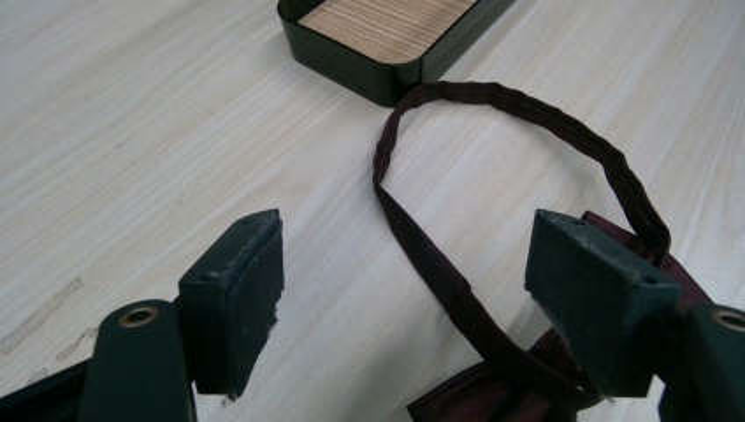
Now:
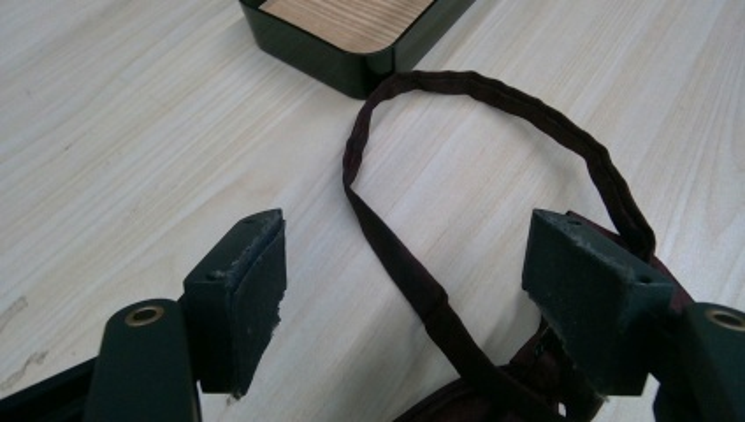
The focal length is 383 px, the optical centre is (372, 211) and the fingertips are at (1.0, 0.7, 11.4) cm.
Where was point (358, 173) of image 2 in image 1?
[387, 174]
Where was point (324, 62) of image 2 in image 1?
[355, 72]
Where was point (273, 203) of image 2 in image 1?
[306, 199]
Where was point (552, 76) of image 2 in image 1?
[571, 89]
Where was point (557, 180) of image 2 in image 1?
[576, 184]
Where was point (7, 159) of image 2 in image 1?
[67, 155]
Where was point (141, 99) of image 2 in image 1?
[186, 104]
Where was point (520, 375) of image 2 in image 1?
[541, 360]
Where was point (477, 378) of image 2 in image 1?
[499, 361]
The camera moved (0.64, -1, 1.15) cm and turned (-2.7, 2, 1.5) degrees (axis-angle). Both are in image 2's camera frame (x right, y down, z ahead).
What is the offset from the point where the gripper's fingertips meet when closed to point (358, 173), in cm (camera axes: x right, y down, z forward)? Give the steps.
Match in image 1: (387, 174)
Lens distortion: small
With the camera's turn undone = (387, 174) rotated by (2.7, -2, -1.5) degrees = (372, 156)
Parallax in y = 156 - 173 = -17 px
Pixels from centre = 156 - 211 = -55 px
Depth = (focal length * move down - pixels from centre * move ahead) / parallax = (383 * (-1) - (-55) * 1.15) / (-17) = (-383 - (-63.25)) / (-17) = -319.75 / (-17) = 18.8 cm
Right of the camera = (x - centre x) * depth / focal length = (358 - 372) * 18.8 / 383 = -0.7 cm
Down from the camera = (y - centre y) * depth / focal length = (173 - 211) * 18.8 / 383 = -1.9 cm
From the fingertips = (right, down, depth) - fingertips = (-0.7, -1.9, 18.8) - (1.0, 0.7, 11.4) = (-1.7, -2.6, 7.4) cm
Between the fingers? no
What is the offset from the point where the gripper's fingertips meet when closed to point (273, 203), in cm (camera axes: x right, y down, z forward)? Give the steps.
Match in image 1: (306, 199)
Lens distortion: small
With the camera's turn undone = (306, 199) rotated by (2.7, -2, -1.5) degrees = (291, 183)
Parallax in y = 183 - 203 = -20 px
Pixels from centre = 183 - 211 = -28 px
Depth = (focal length * move down - pixels from centre * move ahead) / parallax = (383 * (-1) - (-28) * 1.15) / (-20) = (-383 - (-32.2)) / (-20) = -350.8 / (-20) = 17.5 cm
Right of the camera = (x - centre x) * depth / focal length = (273 - 372) * 17.5 / 383 = -4.5 cm
Down from the camera = (y - centre y) * depth / focal length = (203 - 211) * 17.5 / 383 = -0.4 cm
From the fingertips = (right, down, depth) - fingertips = (-4.5, -0.4, 17.5) - (1.0, 0.7, 11.4) = (-5.5, -1.1, 6.1) cm
Between the fingers? no
